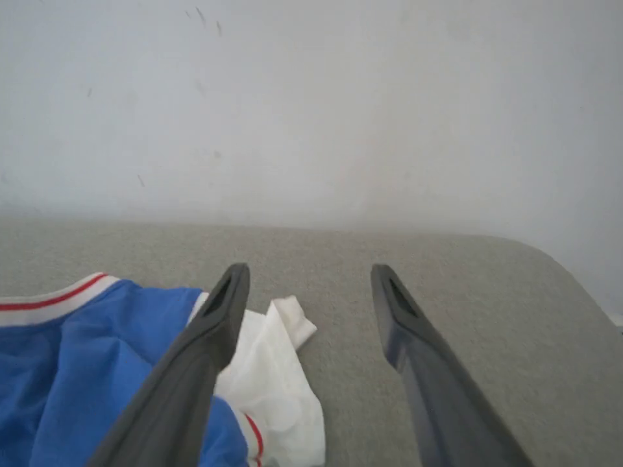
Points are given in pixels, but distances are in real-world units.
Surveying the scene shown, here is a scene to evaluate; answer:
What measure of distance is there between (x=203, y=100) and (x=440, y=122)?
296mm

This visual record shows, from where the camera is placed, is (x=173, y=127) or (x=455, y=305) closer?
(x=455, y=305)

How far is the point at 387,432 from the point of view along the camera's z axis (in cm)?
20.0

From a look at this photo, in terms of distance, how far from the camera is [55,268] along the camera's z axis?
32.0cm

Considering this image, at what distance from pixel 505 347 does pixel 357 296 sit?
0.415 feet

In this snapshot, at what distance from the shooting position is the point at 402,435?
20.0 cm

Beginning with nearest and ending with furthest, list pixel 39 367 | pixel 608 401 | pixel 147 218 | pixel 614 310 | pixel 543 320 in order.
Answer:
pixel 39 367 → pixel 608 401 → pixel 543 320 → pixel 147 218 → pixel 614 310

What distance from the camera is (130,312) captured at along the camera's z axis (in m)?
0.250

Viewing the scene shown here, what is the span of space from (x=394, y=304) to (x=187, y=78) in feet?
1.288

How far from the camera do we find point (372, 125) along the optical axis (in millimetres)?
404

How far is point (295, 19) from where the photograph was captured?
0.337 meters

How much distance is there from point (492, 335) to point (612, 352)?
0.111 meters

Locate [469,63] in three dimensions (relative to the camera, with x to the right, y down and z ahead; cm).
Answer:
(17.8, -19.2, 35.7)

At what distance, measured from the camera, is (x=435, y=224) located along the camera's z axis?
492 millimetres

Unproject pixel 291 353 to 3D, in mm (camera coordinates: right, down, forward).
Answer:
(-15, 86, 229)

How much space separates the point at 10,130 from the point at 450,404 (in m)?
0.600

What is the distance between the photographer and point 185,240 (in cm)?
36.1

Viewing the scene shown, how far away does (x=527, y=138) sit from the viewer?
408 millimetres

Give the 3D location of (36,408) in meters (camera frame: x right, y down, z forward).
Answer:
(-0.157, 0.100, 0.176)

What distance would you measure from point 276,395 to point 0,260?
343 mm

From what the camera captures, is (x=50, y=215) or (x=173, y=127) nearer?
(x=173, y=127)

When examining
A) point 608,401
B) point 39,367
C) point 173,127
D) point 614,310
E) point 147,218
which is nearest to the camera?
point 39,367

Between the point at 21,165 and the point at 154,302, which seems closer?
the point at 154,302
